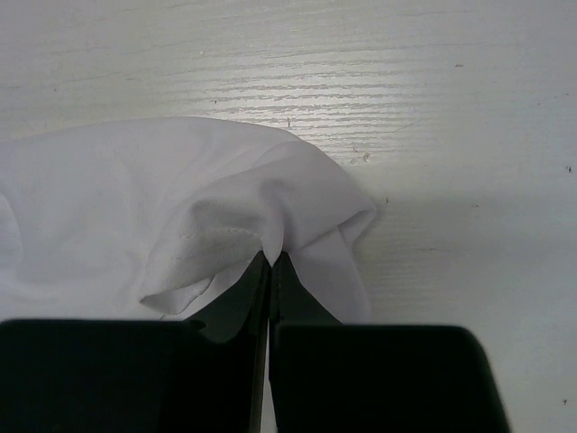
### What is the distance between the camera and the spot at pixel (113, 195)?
~7.4 inches

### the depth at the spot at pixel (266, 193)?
~6.3 inches

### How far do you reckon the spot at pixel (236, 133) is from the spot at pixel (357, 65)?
~2.6 inches

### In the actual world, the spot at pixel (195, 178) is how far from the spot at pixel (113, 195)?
~1.9 inches

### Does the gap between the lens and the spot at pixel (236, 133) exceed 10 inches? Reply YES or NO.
NO

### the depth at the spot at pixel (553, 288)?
~6.5 inches

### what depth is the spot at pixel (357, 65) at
~6.4 inches

